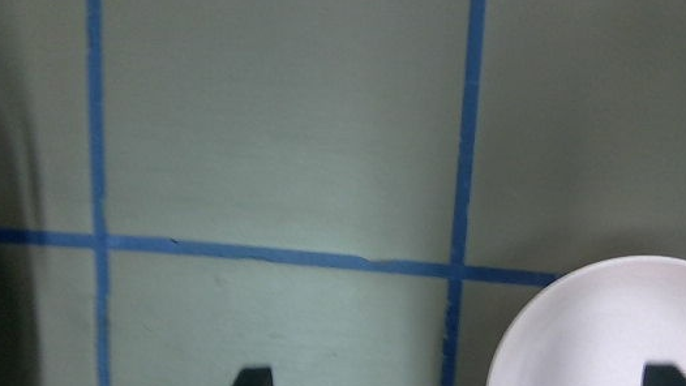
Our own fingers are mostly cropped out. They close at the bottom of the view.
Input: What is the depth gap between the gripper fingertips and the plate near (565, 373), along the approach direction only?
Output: Around 231 millimeters to go.
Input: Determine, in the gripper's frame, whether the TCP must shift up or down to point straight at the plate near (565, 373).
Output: The gripper should go down.
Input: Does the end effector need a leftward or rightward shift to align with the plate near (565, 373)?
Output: Should be right.
